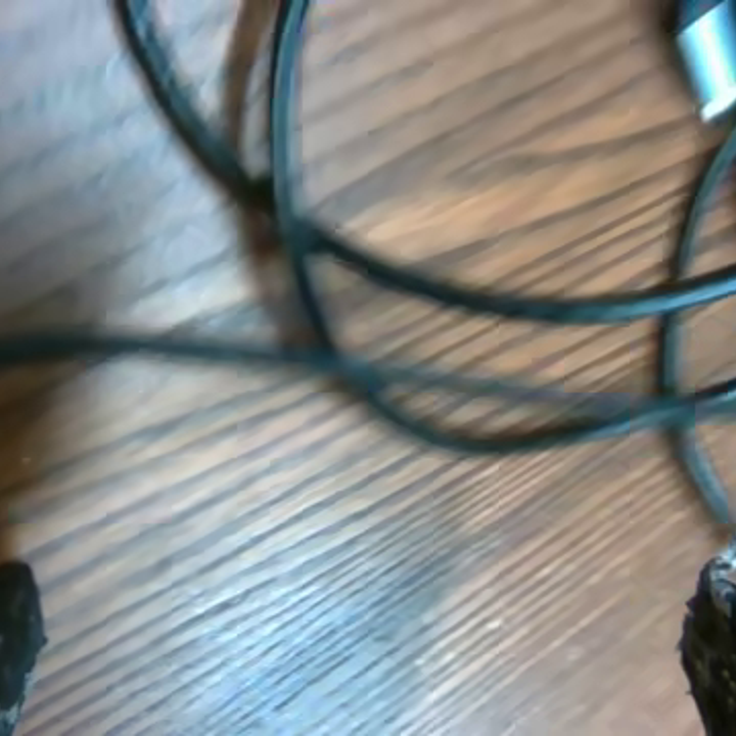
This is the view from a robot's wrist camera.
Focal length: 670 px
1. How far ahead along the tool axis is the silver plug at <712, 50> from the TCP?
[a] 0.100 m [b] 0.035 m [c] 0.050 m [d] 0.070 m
a
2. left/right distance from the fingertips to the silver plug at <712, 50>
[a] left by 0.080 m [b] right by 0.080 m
b
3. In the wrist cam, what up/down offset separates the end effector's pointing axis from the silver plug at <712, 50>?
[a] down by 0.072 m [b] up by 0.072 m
b
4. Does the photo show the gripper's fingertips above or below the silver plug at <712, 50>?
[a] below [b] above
a
